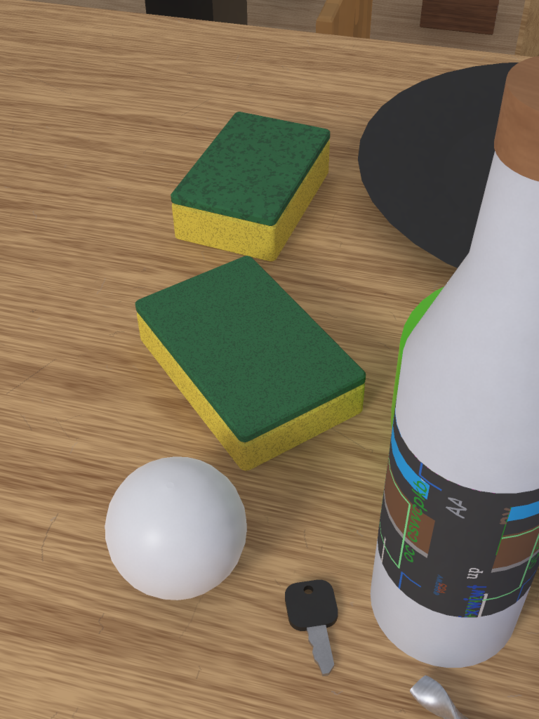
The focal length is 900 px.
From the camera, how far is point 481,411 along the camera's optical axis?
0.249 metres

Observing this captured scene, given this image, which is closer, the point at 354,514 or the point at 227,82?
the point at 354,514

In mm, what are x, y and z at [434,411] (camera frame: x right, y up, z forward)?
(47, -15, 258)

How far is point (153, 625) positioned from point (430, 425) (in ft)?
0.538

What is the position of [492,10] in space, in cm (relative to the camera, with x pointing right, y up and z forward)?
(66.4, 104.1, 267.6)

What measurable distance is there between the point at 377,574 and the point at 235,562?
0.183ft

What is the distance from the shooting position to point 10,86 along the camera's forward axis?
66.8 centimetres

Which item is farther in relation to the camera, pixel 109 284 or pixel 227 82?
pixel 227 82

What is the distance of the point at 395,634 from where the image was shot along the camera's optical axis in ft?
1.152

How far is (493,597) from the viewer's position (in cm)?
31.2

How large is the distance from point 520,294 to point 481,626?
150 mm

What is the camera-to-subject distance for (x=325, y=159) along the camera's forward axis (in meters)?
0.566

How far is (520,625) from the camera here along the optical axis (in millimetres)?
362

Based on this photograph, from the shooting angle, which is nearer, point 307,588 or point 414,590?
point 414,590

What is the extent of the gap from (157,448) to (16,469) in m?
0.066

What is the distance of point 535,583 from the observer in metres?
0.375

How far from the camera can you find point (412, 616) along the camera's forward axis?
33.3 centimetres
